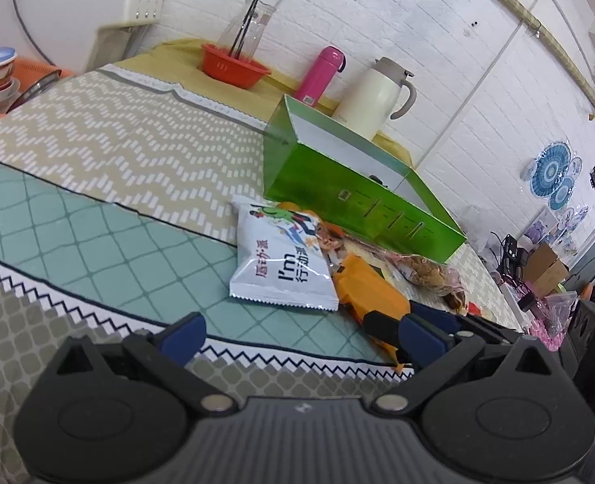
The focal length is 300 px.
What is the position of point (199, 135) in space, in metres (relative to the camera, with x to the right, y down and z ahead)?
(-0.119, -0.129, 0.333)

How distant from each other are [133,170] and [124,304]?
0.133m

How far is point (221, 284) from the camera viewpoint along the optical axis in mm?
192

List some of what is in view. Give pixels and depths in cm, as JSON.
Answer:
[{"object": "patterned tablecloth", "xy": [95, 233], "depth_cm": 16.2}]

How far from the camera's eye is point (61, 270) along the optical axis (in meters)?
0.130

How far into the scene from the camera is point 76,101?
0.247 m

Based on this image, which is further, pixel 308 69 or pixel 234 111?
pixel 308 69

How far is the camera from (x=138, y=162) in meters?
0.235

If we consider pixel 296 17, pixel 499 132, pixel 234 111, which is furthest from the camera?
pixel 499 132

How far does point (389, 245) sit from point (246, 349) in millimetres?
250

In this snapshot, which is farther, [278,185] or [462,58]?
[462,58]

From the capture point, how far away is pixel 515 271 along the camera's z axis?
1.108 m

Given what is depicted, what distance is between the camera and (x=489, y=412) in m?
0.047

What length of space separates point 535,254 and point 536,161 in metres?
0.597

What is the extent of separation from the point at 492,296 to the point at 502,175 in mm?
816

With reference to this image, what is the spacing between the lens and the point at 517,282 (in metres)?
1.076

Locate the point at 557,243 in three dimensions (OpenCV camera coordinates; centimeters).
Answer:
(163.7, 0.8, 135.8)

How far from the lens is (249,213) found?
0.228 m
